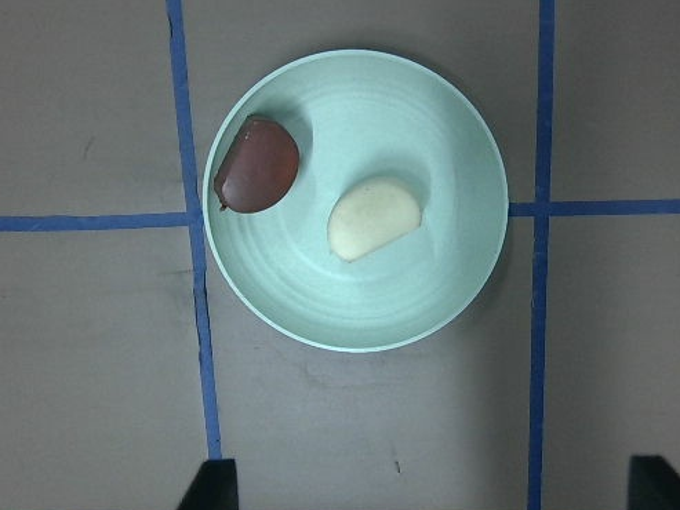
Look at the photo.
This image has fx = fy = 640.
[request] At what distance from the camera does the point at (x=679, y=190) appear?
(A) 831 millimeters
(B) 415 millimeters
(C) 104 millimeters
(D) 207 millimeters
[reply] B
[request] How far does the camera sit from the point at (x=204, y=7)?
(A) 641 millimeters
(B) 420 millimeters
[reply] B
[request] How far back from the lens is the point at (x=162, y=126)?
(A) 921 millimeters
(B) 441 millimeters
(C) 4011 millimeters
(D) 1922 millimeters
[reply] B
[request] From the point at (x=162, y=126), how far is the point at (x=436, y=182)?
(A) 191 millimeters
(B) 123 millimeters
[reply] A
